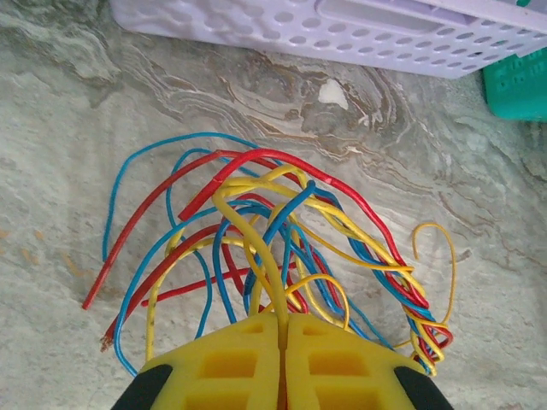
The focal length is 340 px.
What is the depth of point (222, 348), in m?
0.071
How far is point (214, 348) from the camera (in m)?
0.071
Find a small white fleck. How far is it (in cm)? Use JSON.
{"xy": [333, 92], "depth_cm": 21.0}
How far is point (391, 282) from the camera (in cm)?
17.1
